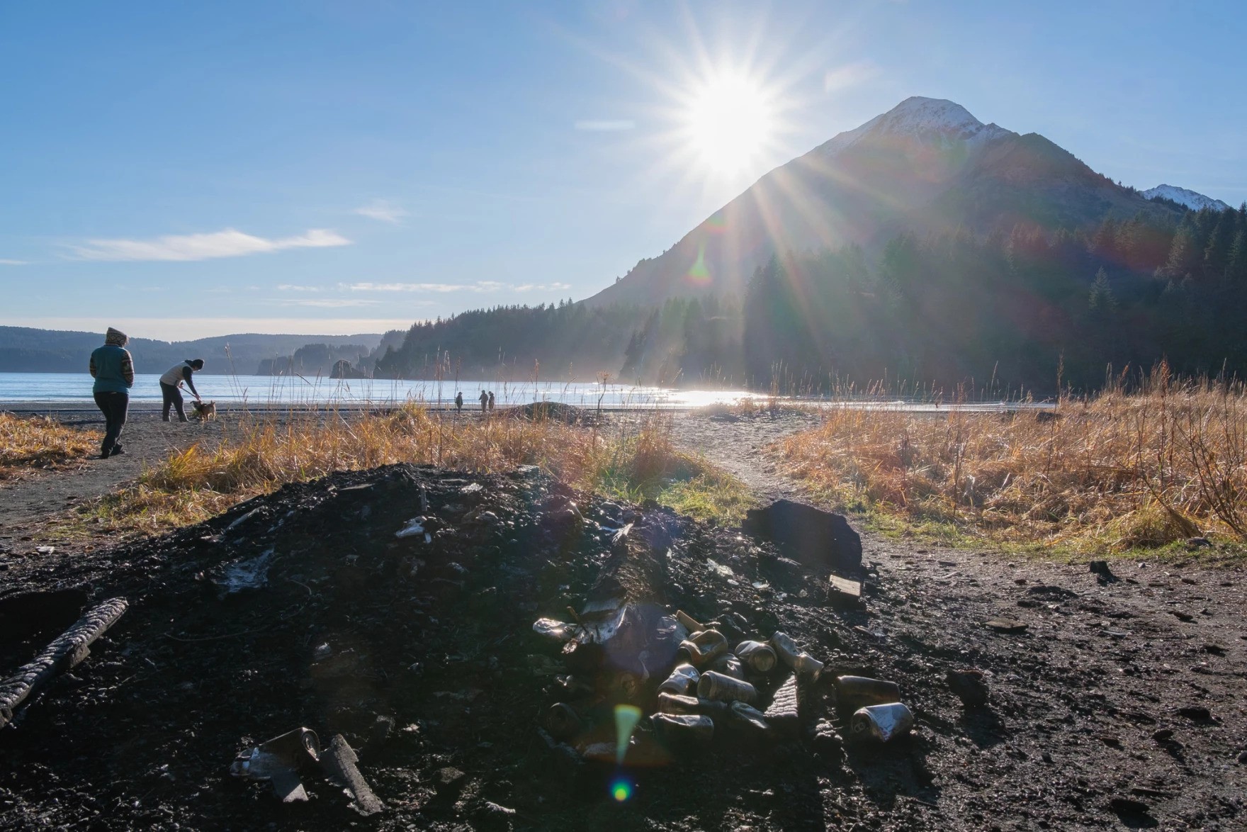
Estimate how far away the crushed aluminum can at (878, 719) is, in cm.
251.4
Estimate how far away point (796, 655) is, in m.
2.965
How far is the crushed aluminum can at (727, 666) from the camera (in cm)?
285.5
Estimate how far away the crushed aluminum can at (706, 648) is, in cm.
294.5
